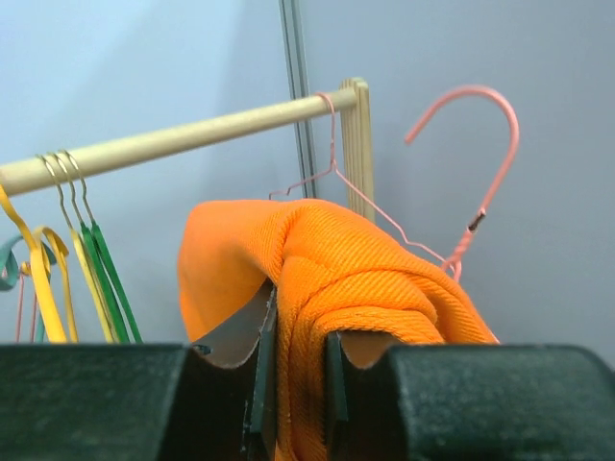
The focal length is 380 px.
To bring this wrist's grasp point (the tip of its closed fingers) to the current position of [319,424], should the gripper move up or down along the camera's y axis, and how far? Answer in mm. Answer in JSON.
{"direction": "down", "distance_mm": 25}

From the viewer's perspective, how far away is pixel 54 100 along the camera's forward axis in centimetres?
58.1

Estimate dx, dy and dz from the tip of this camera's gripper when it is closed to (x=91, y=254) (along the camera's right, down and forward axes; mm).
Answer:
(-212, 0, 217)

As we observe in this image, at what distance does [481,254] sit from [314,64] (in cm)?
48.8

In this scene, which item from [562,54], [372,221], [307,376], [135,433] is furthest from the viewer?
[372,221]

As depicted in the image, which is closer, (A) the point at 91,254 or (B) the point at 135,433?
(B) the point at 135,433

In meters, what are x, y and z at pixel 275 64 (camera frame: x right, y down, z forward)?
(-0.071, -0.358, 0.788)

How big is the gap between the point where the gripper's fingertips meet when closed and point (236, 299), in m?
0.033

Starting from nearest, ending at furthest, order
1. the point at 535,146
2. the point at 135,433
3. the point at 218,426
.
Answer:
the point at 135,433 → the point at 218,426 → the point at 535,146

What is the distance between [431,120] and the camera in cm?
58.9

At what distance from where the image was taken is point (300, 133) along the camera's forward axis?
2.808 ft

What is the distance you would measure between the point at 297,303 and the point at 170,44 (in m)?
0.708

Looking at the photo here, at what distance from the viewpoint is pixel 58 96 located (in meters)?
0.583

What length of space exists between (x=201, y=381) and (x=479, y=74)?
57.0 centimetres

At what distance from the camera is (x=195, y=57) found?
27.08 inches

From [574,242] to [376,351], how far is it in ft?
1.747

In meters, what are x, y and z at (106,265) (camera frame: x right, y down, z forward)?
(-0.202, 0.031, 0.371)

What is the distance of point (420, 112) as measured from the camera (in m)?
0.600

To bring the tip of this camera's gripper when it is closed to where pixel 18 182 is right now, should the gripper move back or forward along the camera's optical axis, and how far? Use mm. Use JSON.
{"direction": "forward", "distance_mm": 180}

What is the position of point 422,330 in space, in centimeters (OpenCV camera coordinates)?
(2.6, 2.2, 8.5)

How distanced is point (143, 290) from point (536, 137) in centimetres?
72.5

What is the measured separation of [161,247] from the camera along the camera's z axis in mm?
749

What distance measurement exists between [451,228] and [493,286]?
0.384 feet

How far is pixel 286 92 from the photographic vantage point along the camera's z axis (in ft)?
2.703

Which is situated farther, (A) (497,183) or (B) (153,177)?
(B) (153,177)

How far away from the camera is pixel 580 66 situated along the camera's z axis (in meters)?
0.411
